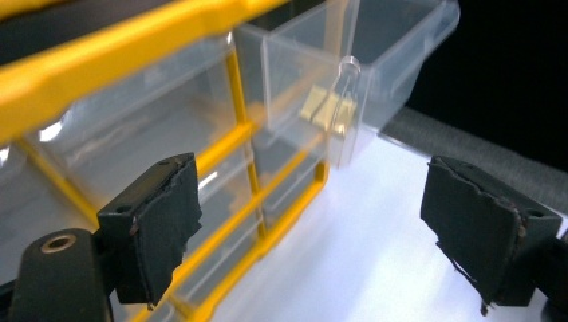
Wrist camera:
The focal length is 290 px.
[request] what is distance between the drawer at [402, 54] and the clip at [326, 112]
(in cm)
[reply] 5.3 cm
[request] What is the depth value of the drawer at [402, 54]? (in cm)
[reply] 15.7 cm
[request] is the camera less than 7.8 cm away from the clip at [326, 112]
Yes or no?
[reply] No
